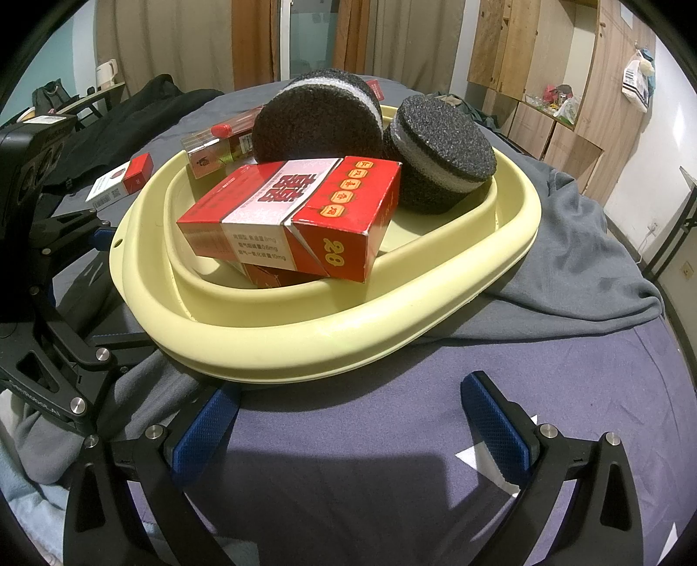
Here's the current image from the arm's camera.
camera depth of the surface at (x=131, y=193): 189 mm.
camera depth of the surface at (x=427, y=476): 85 mm.
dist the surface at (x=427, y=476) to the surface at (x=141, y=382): 126 mm.
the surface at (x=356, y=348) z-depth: 70 mm.
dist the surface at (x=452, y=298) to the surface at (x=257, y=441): 92 mm.
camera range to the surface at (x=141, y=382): 86 mm.
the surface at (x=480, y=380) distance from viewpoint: 94 mm.
